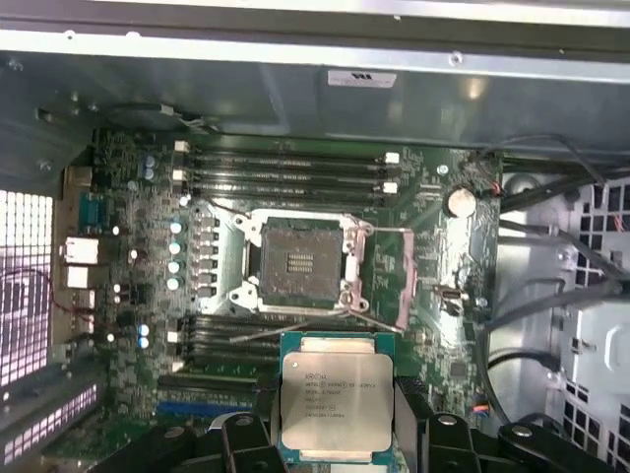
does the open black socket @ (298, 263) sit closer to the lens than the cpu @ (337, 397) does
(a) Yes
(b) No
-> b
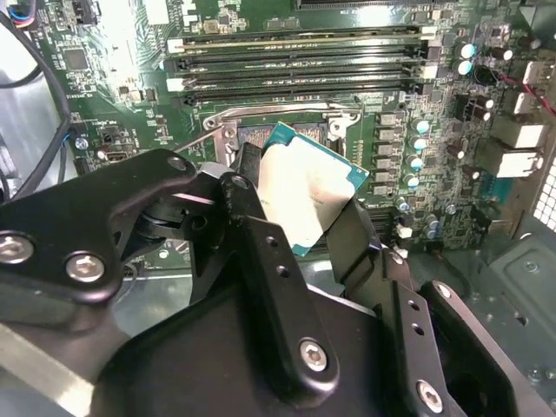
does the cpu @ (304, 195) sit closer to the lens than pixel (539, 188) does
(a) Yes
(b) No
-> a
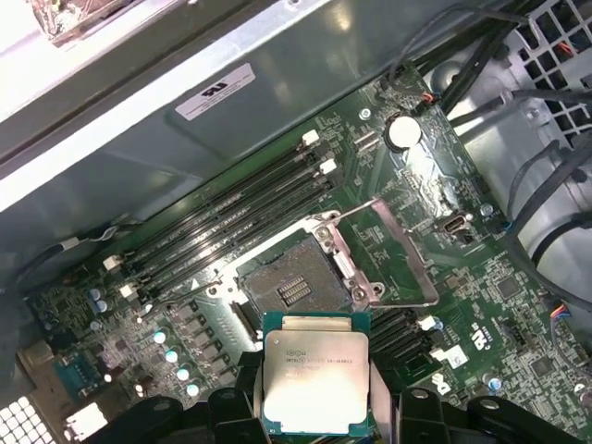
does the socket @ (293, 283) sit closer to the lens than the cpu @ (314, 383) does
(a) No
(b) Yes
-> a
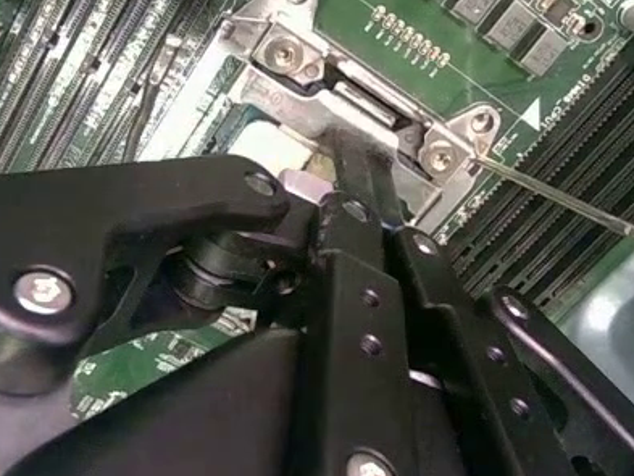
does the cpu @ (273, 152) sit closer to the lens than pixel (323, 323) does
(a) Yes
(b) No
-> b
